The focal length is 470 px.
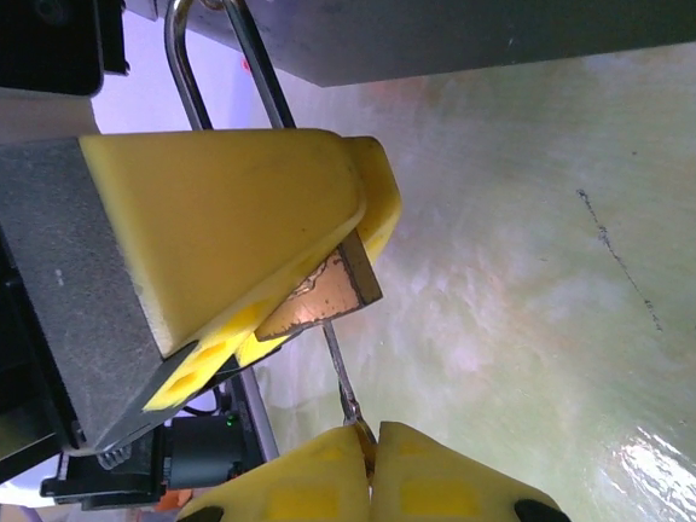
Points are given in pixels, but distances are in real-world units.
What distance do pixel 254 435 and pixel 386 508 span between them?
0.363m

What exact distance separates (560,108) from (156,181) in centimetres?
10.1

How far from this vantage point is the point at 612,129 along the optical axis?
0.344ft

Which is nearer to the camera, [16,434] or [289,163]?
[289,163]

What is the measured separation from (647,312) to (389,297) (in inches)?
4.47

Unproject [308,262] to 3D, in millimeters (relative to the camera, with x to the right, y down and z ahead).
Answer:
(-6, 0, 76)

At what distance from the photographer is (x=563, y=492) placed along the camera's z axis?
0.355 ft

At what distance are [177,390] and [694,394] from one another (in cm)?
9.6

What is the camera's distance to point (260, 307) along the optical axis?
0.079m

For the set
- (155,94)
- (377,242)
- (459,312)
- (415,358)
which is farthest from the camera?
(155,94)

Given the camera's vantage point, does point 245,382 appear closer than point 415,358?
No

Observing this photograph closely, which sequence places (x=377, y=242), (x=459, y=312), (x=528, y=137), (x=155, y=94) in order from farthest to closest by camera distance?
(x=155, y=94) → (x=459, y=312) → (x=528, y=137) → (x=377, y=242)

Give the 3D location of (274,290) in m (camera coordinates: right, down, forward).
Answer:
(-0.012, 0.005, 0.076)

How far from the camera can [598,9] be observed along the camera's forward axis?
99 mm

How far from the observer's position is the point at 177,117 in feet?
2.083

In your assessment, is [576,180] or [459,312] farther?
[459,312]

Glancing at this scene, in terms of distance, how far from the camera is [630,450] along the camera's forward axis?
0.094m

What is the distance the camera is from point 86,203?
71mm

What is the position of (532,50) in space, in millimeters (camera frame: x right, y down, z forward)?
(49, -56, 124)

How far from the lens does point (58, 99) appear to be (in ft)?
0.402

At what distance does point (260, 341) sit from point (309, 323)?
15 mm

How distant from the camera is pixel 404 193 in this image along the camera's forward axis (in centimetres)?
19.4

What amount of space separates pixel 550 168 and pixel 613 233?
0.027 meters
